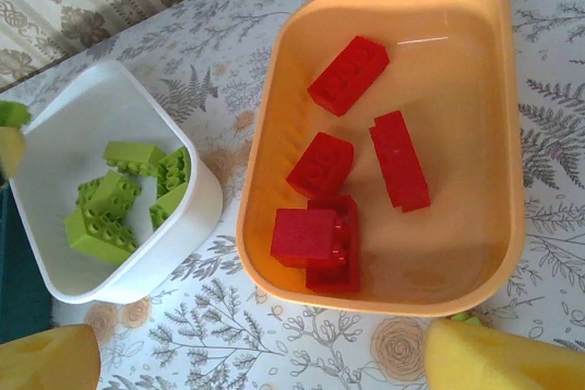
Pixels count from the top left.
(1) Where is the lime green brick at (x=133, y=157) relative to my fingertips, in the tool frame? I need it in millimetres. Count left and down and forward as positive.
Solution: (115, 79, 308)
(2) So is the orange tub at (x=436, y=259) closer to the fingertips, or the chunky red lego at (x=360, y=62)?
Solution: orange tub
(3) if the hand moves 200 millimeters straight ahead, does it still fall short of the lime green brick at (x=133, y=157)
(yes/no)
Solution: yes
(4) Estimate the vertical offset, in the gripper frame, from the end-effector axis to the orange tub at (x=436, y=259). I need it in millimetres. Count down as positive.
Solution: 91
